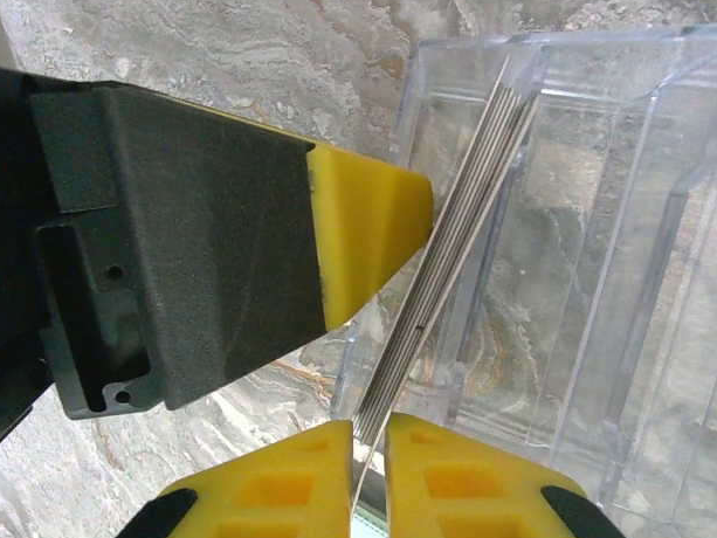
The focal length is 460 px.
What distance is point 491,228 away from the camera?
15.0cm

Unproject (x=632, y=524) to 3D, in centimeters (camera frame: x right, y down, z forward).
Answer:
(8.1, 7.5, 13.3)

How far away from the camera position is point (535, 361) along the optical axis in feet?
0.473

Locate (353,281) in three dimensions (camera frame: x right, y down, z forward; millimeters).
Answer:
(-1, 2, 89)

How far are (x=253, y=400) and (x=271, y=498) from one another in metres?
0.130

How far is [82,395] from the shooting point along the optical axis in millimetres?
90

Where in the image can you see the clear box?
(597, 278)

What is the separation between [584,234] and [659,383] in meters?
0.047

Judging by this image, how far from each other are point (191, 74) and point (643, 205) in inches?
7.58

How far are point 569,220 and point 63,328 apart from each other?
13.4 centimetres

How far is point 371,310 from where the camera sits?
17.0cm

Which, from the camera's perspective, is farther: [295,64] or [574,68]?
[295,64]

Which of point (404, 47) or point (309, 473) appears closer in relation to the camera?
point (309, 473)

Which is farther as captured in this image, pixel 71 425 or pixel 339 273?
pixel 71 425

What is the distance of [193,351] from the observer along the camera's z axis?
82mm

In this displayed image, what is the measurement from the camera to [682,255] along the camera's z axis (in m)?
0.126

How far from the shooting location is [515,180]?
0.146 metres

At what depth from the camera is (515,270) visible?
147mm
